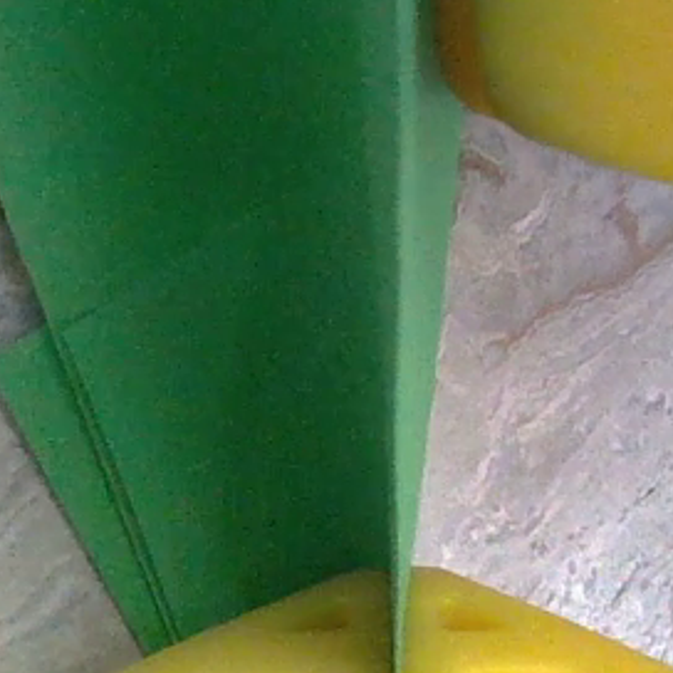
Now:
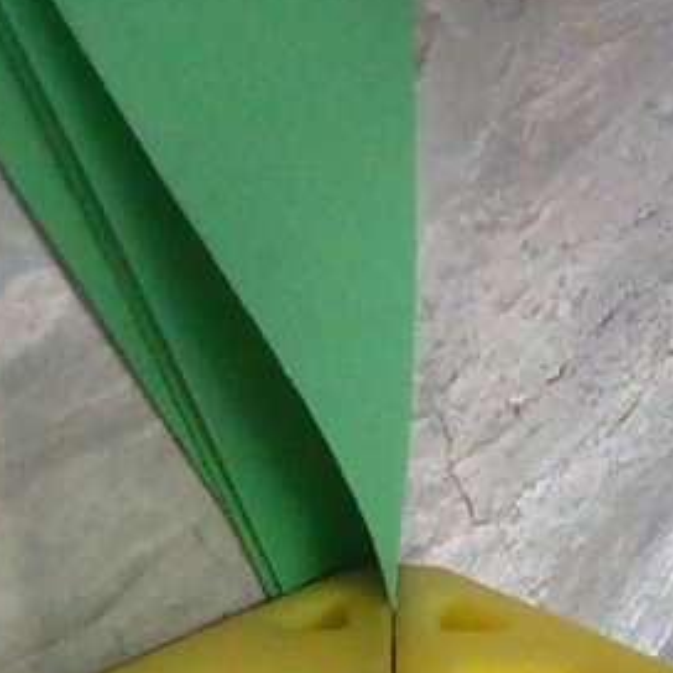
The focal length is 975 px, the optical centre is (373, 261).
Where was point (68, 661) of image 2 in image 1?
out of view
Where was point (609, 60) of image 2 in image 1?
[591, 374]
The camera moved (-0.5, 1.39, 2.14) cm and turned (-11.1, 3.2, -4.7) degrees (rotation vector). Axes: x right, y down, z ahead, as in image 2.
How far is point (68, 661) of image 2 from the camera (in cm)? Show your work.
In image 1: out of view, so can't triangulate
Depth by eye ~ 7.0 cm
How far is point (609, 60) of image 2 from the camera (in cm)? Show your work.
In image 1: (591, 374)
Lens distortion: small
Without the rotation = (591, 374) rotated by (11.1, -3.2, 4.7) degrees = (531, 199)
Parallax in y = 199 - 60 = 139 px
Pixels from centre = 199 - 261 = -62 px
Depth = (focal length * move down - pixels from centre * move ahead) / parallax = (975 * 1.39 - (-62) * 2.14) / 139 = (1355.25 - (-132.68)) / 139 = 1487.93 / 139 = 10.7 cm
